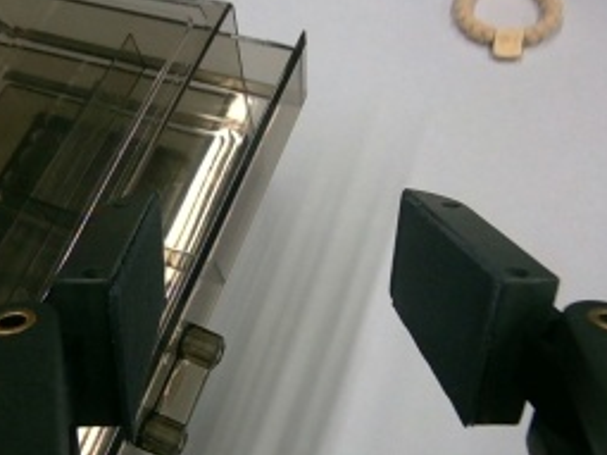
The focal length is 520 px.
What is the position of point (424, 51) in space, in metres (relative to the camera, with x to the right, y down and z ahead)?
(0.065, -0.097, 0.298)

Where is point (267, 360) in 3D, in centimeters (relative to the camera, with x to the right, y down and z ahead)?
(-1.6, 5.8, 22.3)

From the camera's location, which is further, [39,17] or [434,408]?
[434,408]

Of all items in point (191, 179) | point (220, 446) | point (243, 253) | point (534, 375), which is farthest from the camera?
point (243, 253)

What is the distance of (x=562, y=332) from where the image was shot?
76mm

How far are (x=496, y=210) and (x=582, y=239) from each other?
38 mm

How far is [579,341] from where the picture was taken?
0.07 meters

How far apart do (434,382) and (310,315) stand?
0.191 feet

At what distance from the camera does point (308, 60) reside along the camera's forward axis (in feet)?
0.97

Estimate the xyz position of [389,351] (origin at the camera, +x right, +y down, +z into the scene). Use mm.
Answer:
(36, 53, 226)

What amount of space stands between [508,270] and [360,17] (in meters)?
0.26

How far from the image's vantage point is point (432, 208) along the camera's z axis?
0.10 meters

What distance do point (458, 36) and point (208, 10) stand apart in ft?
0.59

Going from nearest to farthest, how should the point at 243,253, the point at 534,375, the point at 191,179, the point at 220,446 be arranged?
1. the point at 534,375
2. the point at 191,179
3. the point at 220,446
4. the point at 243,253

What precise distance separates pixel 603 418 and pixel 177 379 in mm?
101

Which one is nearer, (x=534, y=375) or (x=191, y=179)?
(x=534, y=375)

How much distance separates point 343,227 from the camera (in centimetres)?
25.1

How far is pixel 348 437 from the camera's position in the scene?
0.21m

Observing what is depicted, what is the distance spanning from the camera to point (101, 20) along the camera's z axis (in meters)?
0.18

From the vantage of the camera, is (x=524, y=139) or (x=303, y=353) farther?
(x=524, y=139)

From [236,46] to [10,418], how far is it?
0.15 metres

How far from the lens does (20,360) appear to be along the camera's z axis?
0.06 meters

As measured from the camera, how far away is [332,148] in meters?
0.27
